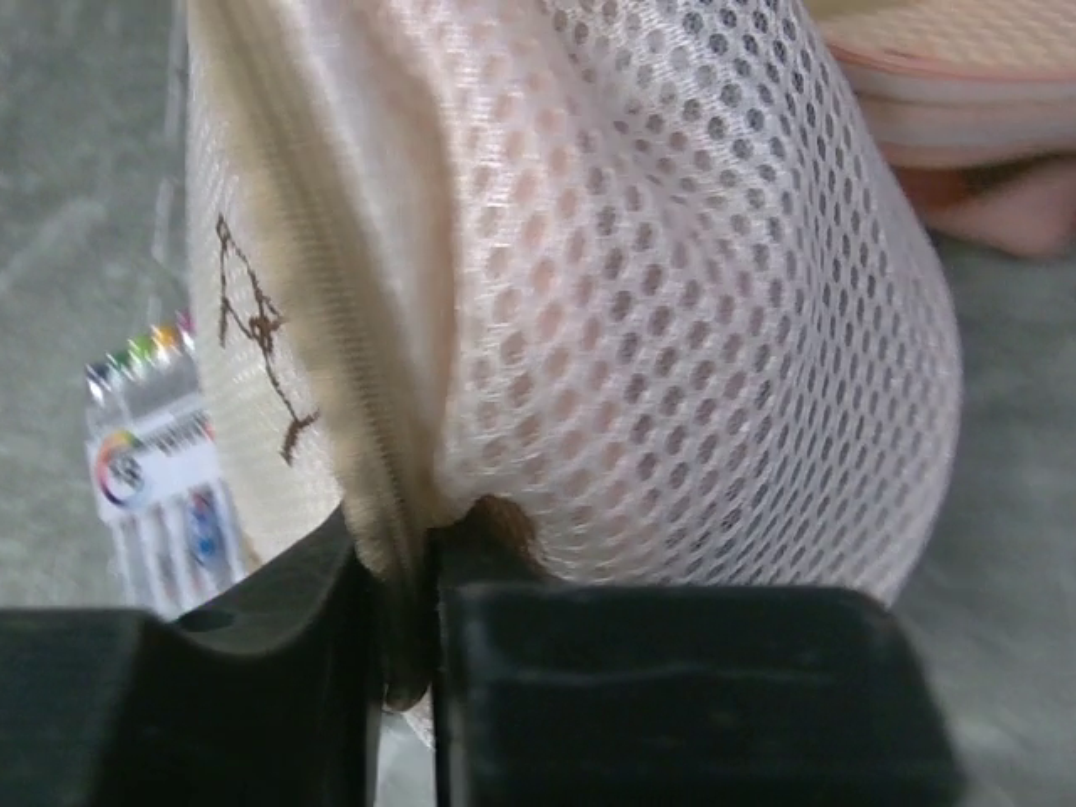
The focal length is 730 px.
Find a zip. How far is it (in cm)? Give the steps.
Position in the image: (315, 253)
Endpoints: (299, 353), (392, 325)
Size in the image = sqrt((392 - 299)^2 + (353 - 325)^2) = 97 px
Physical size ≈ 1.2 cm
Distance = focal length * physical size / size in the image = 730 * 1.2 / 97 = 9.0 cm
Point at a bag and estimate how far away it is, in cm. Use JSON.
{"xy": [567, 290], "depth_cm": 8.6}
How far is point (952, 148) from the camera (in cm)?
13.5
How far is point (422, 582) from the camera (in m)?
0.097
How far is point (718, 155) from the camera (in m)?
0.096
